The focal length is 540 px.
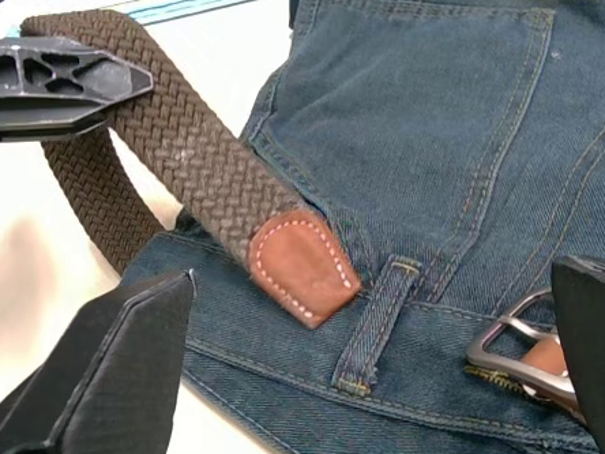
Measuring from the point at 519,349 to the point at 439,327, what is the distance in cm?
2.8

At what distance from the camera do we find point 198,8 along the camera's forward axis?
0.498m

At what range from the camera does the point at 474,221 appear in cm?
21.3

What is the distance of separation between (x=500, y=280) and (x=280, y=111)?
0.600 feet

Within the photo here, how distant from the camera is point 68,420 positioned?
6.1cm

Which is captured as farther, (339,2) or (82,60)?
(339,2)

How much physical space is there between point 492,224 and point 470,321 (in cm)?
4.9

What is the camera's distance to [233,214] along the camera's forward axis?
0.635 feet

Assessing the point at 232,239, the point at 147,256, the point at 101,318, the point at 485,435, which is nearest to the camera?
the point at 101,318

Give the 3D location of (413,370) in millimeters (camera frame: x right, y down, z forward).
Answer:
(37, 47, 171)

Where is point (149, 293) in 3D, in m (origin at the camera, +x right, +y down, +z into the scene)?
(-0.023, 0.010, 0.083)

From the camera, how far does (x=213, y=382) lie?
200 millimetres

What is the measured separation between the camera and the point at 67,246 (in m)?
0.323

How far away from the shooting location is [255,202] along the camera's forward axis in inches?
7.67

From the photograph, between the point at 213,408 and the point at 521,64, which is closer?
the point at 213,408

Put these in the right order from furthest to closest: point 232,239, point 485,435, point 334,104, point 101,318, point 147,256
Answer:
point 334,104 → point 147,256 → point 232,239 → point 485,435 → point 101,318

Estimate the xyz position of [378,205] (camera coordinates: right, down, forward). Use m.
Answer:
(0.034, -0.010, 0.242)

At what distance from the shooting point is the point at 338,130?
0.293 m

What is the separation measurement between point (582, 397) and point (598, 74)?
0.217 m

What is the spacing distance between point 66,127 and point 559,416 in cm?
17.4

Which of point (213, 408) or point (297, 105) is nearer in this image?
point (213, 408)

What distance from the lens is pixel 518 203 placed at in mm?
211

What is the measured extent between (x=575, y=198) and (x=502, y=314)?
0.207ft
